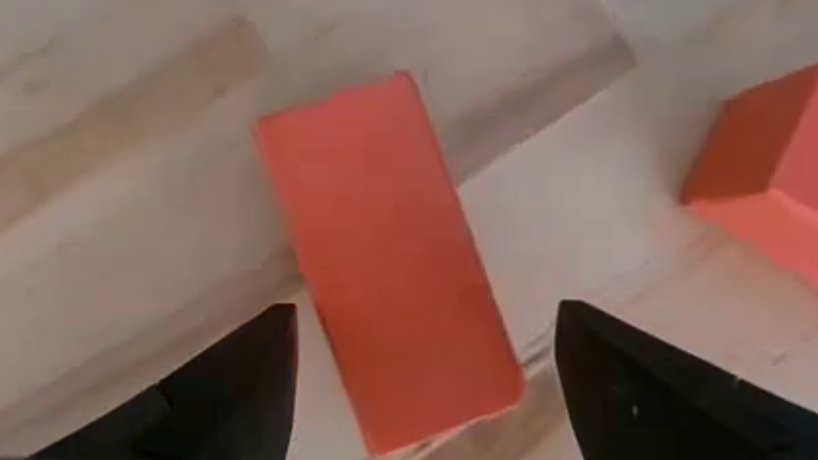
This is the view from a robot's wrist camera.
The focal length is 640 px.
[INFO] gripper-frame in-plane TCP move to the orange-coral block at x=386, y=263: 0.8cm left; 0.9cm up.
[INFO] the orange-coral block at x=386, y=263 along-axis offset from the fingertips: 0.7cm.
